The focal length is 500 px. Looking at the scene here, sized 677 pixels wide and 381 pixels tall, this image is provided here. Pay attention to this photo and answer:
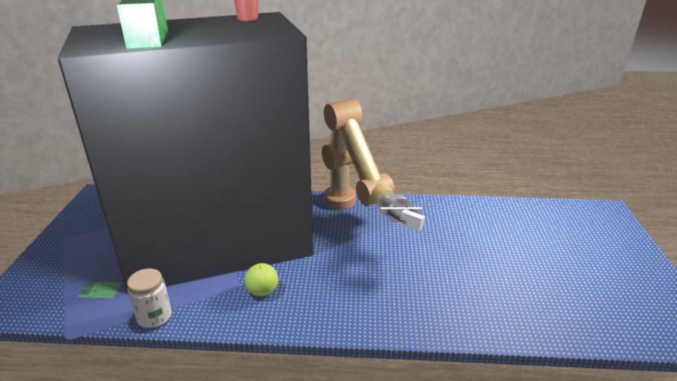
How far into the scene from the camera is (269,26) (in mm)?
1092

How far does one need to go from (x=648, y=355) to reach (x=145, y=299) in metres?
1.063

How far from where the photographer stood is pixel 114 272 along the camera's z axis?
4.133 feet

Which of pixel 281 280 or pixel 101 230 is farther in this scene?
pixel 101 230

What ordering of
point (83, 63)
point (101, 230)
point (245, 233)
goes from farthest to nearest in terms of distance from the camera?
point (101, 230)
point (245, 233)
point (83, 63)

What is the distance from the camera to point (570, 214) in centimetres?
148.5

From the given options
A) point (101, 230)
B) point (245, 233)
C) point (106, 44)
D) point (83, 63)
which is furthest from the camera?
point (101, 230)

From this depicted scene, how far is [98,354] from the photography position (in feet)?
7.112

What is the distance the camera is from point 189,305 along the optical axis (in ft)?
3.812

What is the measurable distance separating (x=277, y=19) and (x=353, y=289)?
2.173 ft

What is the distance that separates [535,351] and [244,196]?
2.364 ft

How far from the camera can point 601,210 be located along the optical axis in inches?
59.15

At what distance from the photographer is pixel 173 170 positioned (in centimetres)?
107.0

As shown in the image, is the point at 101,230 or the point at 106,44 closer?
the point at 106,44

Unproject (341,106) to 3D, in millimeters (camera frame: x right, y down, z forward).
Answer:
(7, -226, 1338)

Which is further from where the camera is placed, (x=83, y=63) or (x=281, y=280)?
(x=281, y=280)

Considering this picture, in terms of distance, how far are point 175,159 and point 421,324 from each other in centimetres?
64.7

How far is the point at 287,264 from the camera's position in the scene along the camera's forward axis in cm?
128.9

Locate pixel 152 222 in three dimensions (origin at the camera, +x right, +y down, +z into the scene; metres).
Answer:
(-0.417, 0.072, 1.116)

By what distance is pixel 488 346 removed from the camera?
106.1cm

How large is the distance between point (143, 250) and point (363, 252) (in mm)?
547

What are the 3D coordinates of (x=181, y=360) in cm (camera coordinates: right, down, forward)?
(-67.5, 73.0, 214.5)

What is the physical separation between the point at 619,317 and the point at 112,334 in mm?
1132
